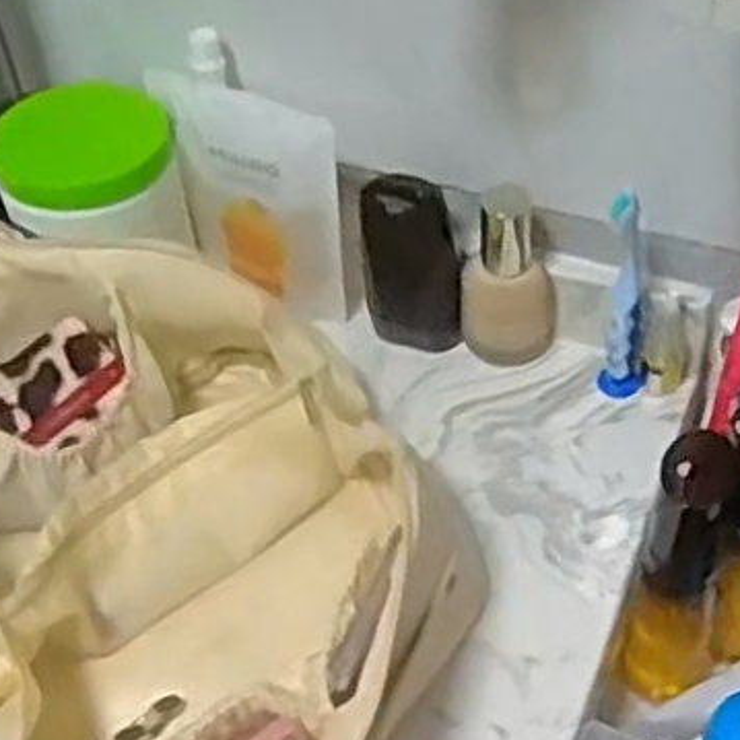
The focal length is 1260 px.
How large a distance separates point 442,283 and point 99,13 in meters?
0.228

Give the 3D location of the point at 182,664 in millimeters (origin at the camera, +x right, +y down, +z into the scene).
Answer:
(-83, 131, 574)

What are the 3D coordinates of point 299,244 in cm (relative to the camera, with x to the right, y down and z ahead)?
(-3.6, -6.7, 67.3)

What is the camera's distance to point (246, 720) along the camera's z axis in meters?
0.484

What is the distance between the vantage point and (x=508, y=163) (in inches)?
25.29

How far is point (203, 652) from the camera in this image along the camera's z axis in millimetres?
577

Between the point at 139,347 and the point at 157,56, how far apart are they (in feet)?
0.529

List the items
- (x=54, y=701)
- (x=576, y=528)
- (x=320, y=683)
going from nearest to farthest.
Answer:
(x=320, y=683), (x=54, y=701), (x=576, y=528)

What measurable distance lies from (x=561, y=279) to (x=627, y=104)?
11.3cm

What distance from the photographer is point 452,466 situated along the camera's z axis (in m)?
0.645

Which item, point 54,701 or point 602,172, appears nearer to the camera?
point 54,701

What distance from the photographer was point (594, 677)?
0.561 m

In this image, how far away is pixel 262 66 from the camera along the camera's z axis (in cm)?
65.3

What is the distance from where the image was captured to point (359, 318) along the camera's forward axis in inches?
28.23

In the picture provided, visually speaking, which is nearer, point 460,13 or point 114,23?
point 460,13

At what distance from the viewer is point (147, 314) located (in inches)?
24.75

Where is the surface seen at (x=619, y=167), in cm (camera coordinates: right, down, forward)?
(12.4, -10.1, 61.6)

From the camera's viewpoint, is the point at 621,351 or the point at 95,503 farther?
the point at 621,351

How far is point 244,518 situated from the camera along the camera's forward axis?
60.7cm

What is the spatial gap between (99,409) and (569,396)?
241mm

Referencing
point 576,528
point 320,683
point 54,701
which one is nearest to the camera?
point 320,683

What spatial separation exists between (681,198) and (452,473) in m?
0.180

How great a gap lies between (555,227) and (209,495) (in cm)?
22.5
